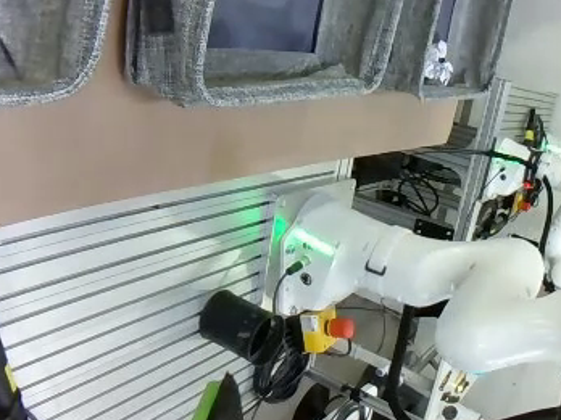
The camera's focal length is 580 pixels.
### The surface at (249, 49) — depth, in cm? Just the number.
52.5

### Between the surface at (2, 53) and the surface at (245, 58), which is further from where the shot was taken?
surface at (245, 58)

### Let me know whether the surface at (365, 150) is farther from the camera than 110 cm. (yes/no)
No.

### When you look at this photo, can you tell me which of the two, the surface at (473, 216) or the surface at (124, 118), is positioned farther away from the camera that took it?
surface at (473, 216)

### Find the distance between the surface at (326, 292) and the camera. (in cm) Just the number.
94.9

